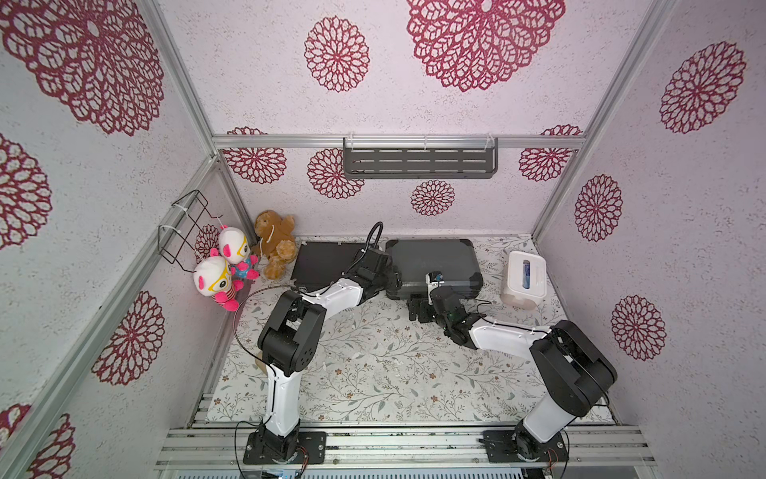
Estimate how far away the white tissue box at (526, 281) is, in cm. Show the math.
Opposite edges: (521, 309), (530, 253)
True size ≈ 20.6 cm
Size in the image = √((530 - 521)² + (309 - 253)²) = 57 px
Focal length ≈ 300 px
Depth = focal length × true size / size in the image = 300 × 20.6 / 57 = 108.4 cm
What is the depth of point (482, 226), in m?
1.266
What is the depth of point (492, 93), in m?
0.857
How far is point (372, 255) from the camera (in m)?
0.790
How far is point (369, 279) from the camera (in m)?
0.783
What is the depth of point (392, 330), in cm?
97.4
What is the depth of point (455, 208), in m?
1.195
